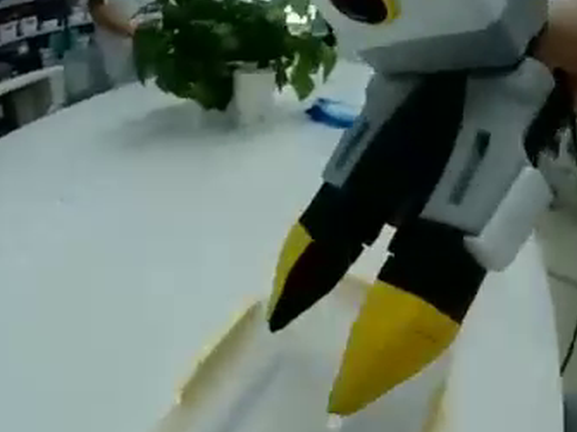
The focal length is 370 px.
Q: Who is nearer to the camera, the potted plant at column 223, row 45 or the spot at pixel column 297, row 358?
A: spot at pixel column 297, row 358
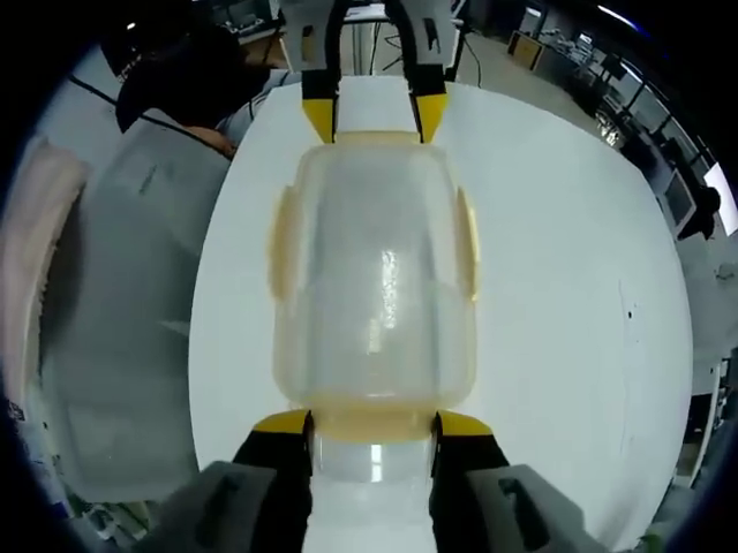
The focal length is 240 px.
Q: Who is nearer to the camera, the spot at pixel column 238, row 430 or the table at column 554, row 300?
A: spot at pixel column 238, row 430
